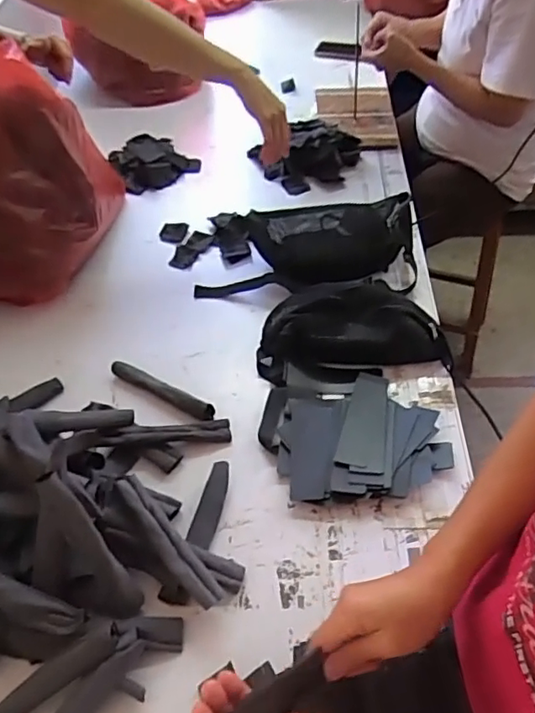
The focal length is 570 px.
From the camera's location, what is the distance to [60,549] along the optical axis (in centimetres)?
64.0

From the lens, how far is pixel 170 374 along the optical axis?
0.907m

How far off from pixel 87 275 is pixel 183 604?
621 mm

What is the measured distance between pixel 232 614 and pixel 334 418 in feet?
0.988

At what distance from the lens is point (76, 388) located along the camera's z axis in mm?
906

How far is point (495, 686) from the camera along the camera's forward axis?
0.408m

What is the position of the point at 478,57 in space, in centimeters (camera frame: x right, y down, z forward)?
(41.1, -57.7, 114.8)

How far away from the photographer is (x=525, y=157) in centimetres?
123.9

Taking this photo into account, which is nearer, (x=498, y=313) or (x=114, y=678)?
(x=114, y=678)

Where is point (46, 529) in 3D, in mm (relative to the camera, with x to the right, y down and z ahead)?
(-248, 196, 631)

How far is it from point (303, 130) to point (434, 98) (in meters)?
0.330

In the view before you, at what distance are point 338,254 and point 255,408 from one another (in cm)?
36.0

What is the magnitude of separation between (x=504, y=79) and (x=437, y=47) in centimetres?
34.4

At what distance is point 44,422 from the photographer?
0.743 m

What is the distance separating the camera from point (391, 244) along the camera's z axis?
1.047 metres

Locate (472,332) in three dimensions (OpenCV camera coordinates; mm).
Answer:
(629, -71, 1735)

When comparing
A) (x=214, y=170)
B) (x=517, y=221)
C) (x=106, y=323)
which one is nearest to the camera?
(x=106, y=323)

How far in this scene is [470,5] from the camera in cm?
118.3

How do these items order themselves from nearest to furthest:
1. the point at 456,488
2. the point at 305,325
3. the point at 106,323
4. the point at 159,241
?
the point at 456,488 < the point at 305,325 < the point at 106,323 < the point at 159,241

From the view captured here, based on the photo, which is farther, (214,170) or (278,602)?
(214,170)

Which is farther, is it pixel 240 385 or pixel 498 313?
pixel 498 313

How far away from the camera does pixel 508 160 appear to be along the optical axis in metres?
1.211

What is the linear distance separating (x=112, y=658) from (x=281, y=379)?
0.451 metres
